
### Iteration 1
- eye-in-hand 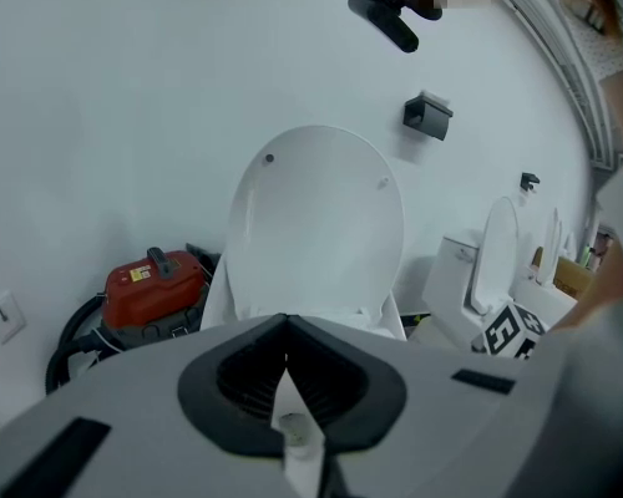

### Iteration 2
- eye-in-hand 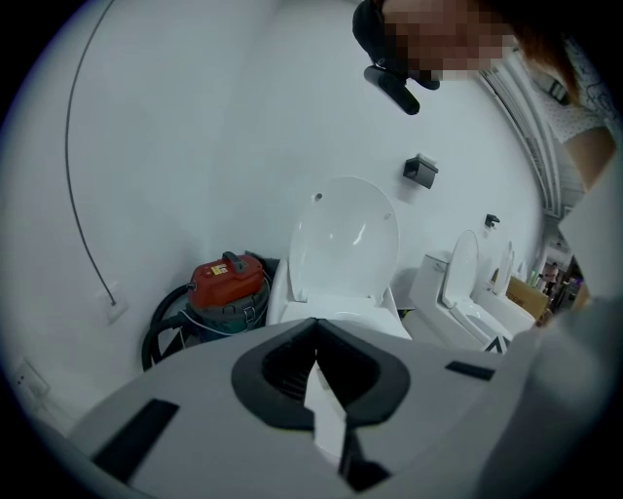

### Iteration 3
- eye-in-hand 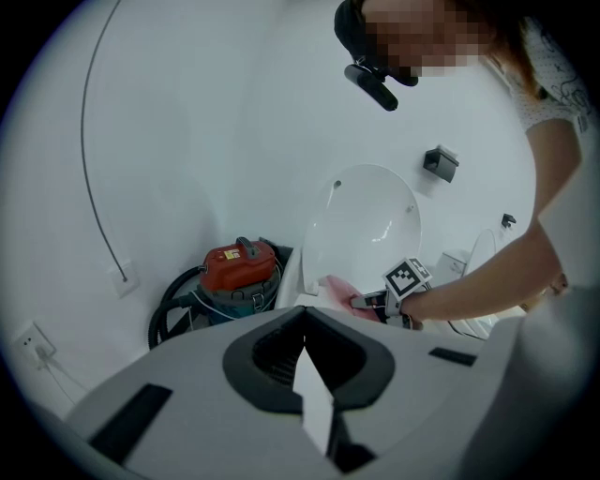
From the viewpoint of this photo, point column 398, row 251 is 0.402 m away.
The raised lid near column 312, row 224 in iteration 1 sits 0.380 m from the camera.
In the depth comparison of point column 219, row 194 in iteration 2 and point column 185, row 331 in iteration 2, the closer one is point column 185, row 331 in iteration 2.
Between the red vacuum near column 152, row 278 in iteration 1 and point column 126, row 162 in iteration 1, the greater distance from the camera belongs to point column 126, row 162 in iteration 1.
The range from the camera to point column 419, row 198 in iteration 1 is 0.781 m.
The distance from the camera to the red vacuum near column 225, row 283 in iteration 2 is 0.451 m.
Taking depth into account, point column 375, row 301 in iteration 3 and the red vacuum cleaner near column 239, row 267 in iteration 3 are 0.424 m apart.
